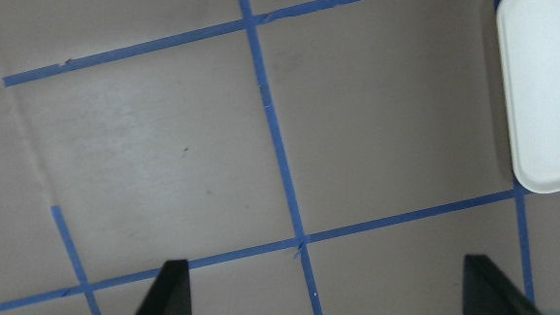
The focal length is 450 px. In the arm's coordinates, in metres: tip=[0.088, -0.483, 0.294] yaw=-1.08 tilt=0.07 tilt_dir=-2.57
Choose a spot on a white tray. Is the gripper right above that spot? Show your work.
White tray: pixel (547, 15)
Where the gripper would land: (300, 109)
Offset right in the image ≈ 0.240 m
Offset up in the image ≈ 0.089 m
Image right, in the arm's axes = (cos(yaw), sin(yaw)) = (cos(-1.08), sin(-1.08)) = (0.471, -0.882)
Image up, in the arm's axes = (-sin(yaw), cos(yaw)) = (0.882, 0.471)
Move = offset right * image right + offset up * image up = 0.240 * (0.471, -0.882) + 0.089 * (0.882, 0.471) = (0.192, -0.170) m
Target = tip + move = (0.088, -0.483) + (0.192, -0.170) = (0.280, -0.653) m
Length of the move = sqrt(0.192^2 + (-0.170)^2) = 0.256 m
Lined up (within 0.02 m)? 0.256 >= 0.02, so no
